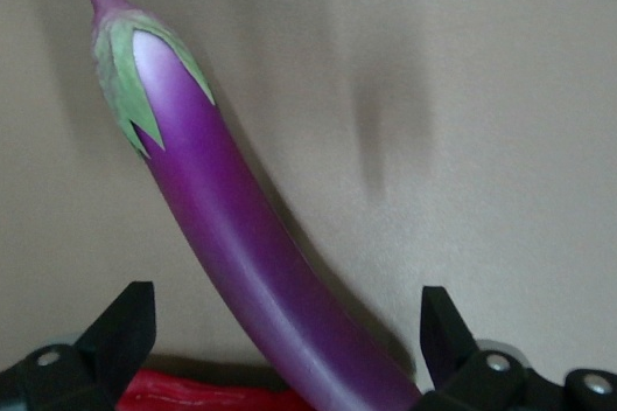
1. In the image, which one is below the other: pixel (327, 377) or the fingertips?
Pixel (327, 377) appears below the fingertips in the image.
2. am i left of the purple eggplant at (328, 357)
yes
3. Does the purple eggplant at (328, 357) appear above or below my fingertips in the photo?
The purple eggplant at (328, 357) appears below the fingertips in the photo.
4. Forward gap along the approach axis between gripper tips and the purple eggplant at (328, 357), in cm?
Around 0.6 centimetres to go.
